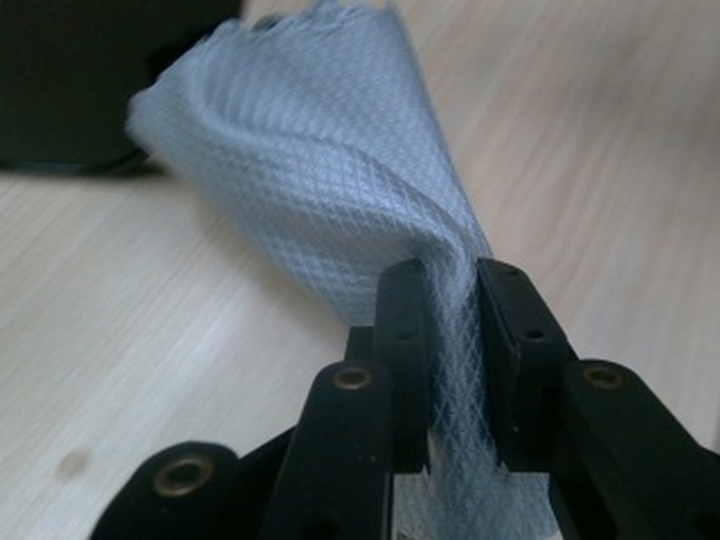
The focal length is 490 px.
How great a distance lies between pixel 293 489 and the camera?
0.171 feet

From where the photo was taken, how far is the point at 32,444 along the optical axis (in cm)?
12.2

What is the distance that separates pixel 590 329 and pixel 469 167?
0.065m

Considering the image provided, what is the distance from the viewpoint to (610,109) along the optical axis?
0.178 metres

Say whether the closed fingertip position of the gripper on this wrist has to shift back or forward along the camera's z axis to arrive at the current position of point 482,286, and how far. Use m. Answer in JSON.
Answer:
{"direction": "back", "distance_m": 0.021}

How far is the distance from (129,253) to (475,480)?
10.9 cm

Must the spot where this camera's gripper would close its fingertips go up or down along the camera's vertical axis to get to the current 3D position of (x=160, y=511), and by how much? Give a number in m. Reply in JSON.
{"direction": "down", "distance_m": 0.018}

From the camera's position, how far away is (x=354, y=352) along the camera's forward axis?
0.089 m

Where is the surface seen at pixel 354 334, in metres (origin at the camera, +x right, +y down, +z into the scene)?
(-0.001, 0.012, 0.093)

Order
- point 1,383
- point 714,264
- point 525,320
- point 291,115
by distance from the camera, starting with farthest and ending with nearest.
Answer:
point 714,264 > point 1,383 > point 291,115 > point 525,320

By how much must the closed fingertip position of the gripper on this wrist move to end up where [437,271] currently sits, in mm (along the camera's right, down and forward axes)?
(-4, -7, -16)

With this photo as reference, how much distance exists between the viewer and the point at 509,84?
0.580ft

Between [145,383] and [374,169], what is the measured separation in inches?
3.25

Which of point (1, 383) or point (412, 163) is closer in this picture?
point (412, 163)

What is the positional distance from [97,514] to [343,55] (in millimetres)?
118

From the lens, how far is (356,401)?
6.6 centimetres

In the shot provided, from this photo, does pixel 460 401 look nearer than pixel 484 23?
Yes

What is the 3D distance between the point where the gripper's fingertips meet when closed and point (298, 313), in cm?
4.5

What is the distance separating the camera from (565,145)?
0.557ft

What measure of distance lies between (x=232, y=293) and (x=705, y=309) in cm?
15.1

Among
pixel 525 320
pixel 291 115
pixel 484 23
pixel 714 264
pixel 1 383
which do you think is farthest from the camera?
pixel 484 23

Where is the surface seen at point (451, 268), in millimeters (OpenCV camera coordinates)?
(18, 0, 95)

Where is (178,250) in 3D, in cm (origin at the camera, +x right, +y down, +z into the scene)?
(-5.1, -0.5, 14.2)

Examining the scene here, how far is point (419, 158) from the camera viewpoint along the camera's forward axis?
3.94 inches

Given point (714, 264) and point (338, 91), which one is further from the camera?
point (714, 264)

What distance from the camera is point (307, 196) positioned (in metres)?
0.094

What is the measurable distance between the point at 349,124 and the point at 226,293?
0.064 metres
